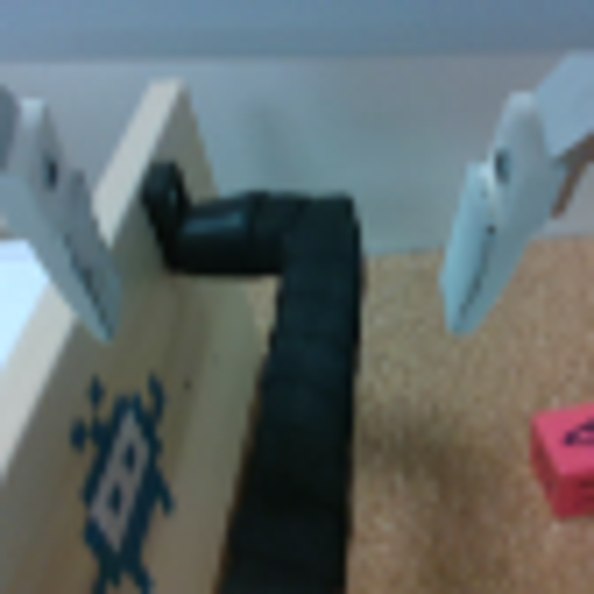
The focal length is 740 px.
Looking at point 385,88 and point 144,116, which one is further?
point 385,88

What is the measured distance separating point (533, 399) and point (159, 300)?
0.207m

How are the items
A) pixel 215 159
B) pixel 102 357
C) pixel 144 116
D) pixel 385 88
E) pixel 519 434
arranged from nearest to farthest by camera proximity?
pixel 102 357 < pixel 144 116 < pixel 519 434 < pixel 385 88 < pixel 215 159

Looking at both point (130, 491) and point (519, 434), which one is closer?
point (130, 491)

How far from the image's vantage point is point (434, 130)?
1.426 feet

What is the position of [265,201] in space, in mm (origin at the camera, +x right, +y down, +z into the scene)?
(-14, -36, 275)

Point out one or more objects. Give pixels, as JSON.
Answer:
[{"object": "black cable", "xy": [314, 335]}]

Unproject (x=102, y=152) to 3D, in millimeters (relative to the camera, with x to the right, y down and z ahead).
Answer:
(-127, -92, 472)

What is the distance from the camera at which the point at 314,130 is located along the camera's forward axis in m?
0.442

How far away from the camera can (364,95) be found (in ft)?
1.392

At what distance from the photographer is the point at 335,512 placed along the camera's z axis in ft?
0.608

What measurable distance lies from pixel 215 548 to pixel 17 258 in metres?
0.207

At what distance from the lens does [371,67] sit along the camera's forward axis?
0.413m

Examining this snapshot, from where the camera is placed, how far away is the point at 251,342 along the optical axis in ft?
1.352

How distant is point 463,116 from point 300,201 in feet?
0.641

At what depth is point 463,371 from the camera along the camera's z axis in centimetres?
40.7

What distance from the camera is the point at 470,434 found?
1.236 ft

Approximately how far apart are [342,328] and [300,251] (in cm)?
3.8
